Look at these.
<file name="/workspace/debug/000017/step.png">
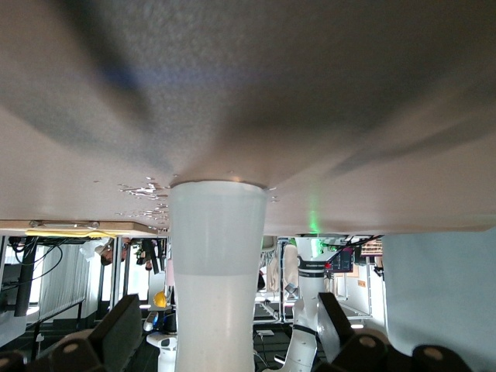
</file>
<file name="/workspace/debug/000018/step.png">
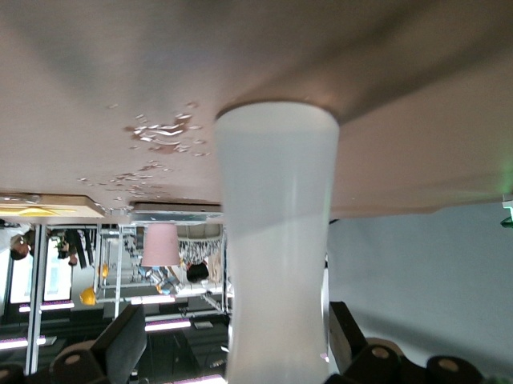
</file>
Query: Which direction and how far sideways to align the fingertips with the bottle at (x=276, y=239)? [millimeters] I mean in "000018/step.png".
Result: 20 right
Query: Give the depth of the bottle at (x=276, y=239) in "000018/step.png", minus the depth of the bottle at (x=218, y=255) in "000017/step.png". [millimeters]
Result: -37
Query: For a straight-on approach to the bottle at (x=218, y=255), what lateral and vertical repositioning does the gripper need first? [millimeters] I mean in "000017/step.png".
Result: 9 left, 15 up
